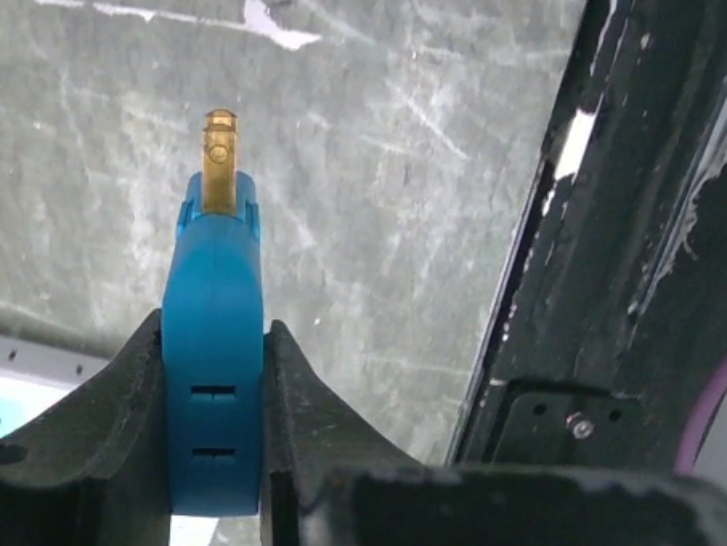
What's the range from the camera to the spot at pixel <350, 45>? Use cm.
roughly 27.4 cm
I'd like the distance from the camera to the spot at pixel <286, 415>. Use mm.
roughly 92 mm
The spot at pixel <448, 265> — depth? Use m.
roughly 0.325 m
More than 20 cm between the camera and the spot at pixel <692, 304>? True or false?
true
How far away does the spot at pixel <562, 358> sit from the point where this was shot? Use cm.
roughly 35.7 cm
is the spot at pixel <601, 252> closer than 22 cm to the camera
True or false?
false
